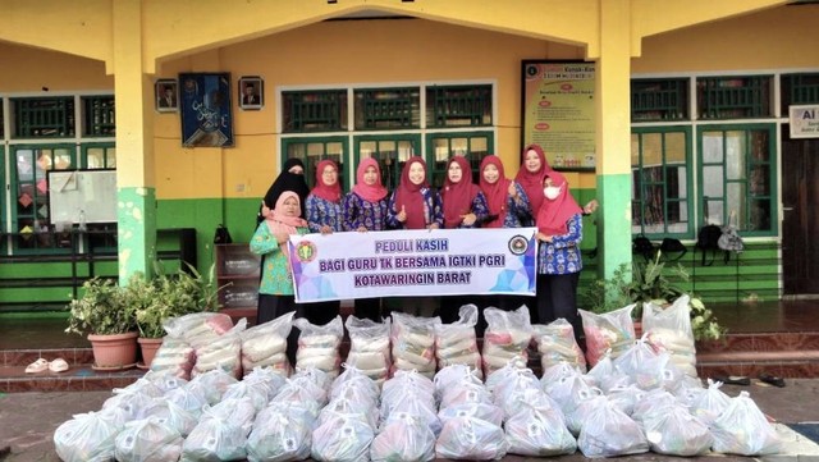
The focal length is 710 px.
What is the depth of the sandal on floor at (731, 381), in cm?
572.7
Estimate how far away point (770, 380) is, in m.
5.725
